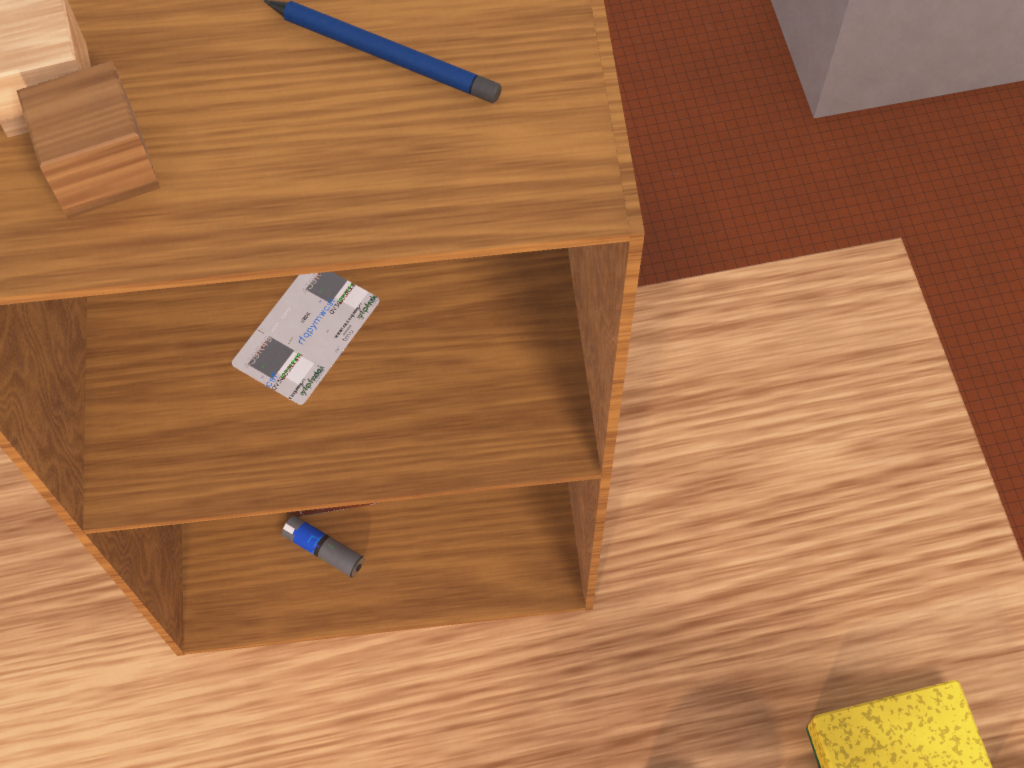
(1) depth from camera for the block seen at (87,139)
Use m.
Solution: Around 0.578 meters.
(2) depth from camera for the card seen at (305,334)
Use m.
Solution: Around 0.889 meters.
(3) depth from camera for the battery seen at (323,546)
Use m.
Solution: Around 1.096 meters.
